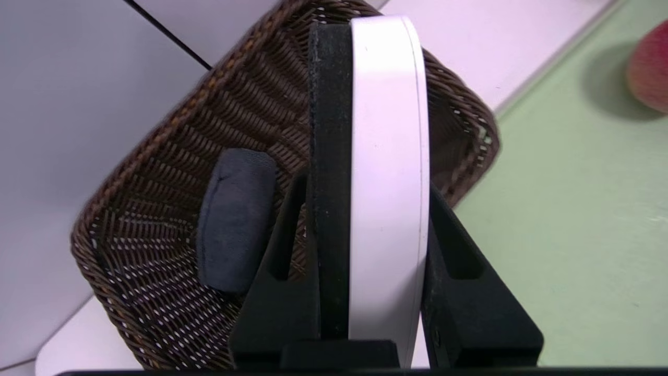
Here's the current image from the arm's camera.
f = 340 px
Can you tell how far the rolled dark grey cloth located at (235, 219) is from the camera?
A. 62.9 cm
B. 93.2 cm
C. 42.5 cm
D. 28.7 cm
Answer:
D.
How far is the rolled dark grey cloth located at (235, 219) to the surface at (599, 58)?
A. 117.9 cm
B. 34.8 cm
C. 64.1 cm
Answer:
B.
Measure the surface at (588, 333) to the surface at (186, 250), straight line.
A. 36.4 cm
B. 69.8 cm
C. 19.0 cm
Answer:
A.
